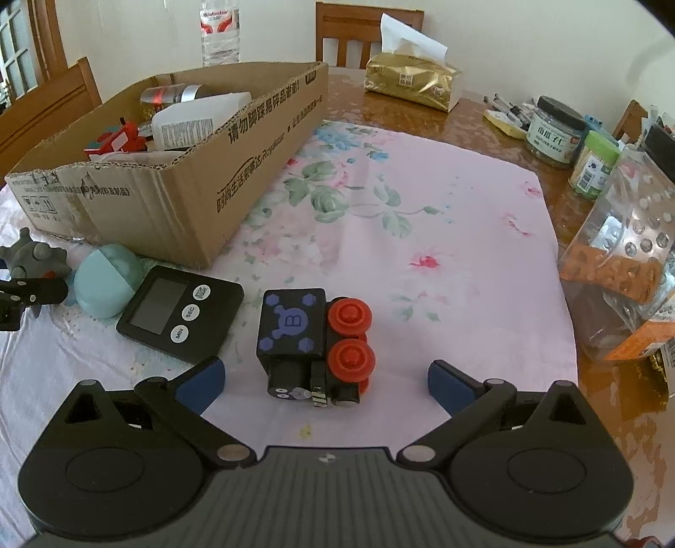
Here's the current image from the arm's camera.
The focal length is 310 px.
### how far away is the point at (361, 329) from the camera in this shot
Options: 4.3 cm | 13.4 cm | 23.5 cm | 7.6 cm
13.4 cm

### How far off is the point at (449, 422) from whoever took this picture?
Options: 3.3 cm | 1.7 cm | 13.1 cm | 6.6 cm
6.6 cm

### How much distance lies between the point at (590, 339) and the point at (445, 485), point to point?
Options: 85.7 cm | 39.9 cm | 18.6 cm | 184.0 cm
18.6 cm

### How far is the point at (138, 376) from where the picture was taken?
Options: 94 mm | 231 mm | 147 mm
147 mm

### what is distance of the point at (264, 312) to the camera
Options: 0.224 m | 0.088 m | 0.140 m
0.140 m

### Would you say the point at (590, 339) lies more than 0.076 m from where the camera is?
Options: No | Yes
Yes

